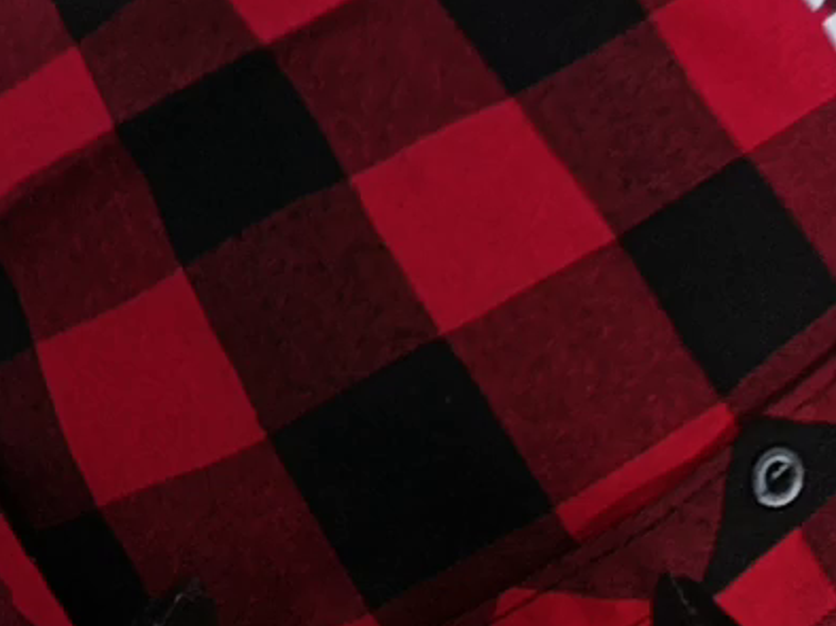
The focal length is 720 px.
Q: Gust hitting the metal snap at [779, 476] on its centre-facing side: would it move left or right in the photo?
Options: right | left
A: right
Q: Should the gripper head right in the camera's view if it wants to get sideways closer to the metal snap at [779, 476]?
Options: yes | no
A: yes
